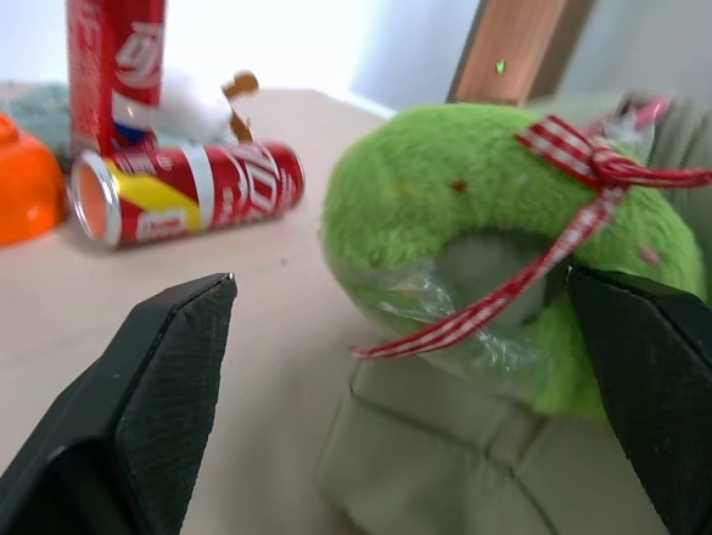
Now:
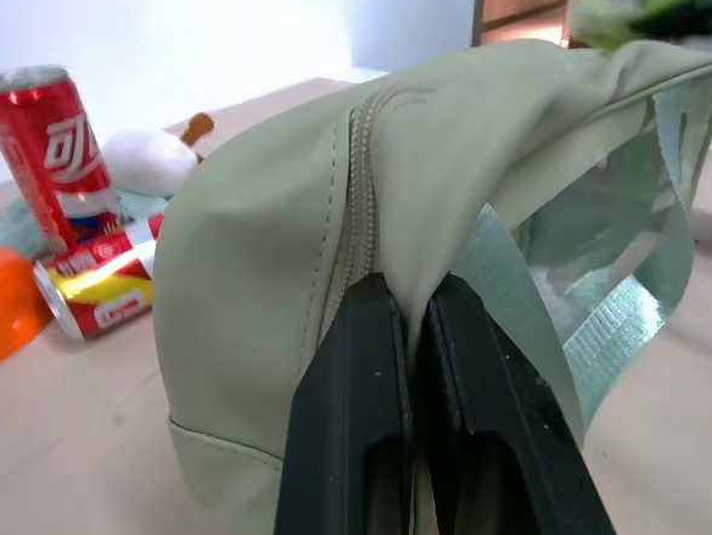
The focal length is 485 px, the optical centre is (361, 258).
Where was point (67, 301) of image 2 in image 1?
[120, 197]
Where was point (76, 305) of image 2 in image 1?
[126, 204]
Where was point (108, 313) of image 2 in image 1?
[151, 225]
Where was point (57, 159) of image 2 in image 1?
[131, 59]
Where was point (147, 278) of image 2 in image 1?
[196, 202]
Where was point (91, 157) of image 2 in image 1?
[159, 72]
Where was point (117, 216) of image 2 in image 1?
[158, 138]
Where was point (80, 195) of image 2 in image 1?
[132, 105]
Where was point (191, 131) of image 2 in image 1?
[236, 84]
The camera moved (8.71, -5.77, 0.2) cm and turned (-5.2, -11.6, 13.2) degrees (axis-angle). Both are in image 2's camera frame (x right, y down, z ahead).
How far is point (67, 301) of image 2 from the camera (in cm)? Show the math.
Same point in image 1: (120, 197)
Lens distortion: small
With the camera's turn undone = (120, 197) rotated by (5.2, 11.6, -13.2) degrees = (219, 201)
Parallax in x = 219 - 67 = 152 px
Pixels from centre = 219 - 361 = -142 px
Depth = (focal length · move right - pixels from centre · move ahead) / parallax = (485 · 8.71 - (-142) · 0.2) / 152 = (4224.35 - (-28.4)) / 152 = 4252.75 / 152 = 28.0 cm
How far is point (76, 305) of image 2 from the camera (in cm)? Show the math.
Same point in image 1: (126, 204)
Lens distortion: small
With the camera's turn undone = (126, 204) rotated by (5.2, 11.6, -13.2) degrees = (225, 206)
Parallax in x = 225 - 76 = 149 px
Pixels from centre = 225 - 361 = -136 px
Depth = (focal length · move right - pixels from centre · move ahead) / parallax = (485 · 8.71 - (-136) · 0.2) / 149 = (4224.35 - (-27.2)) / 149 = 4251.55 / 149 = 28.5 cm
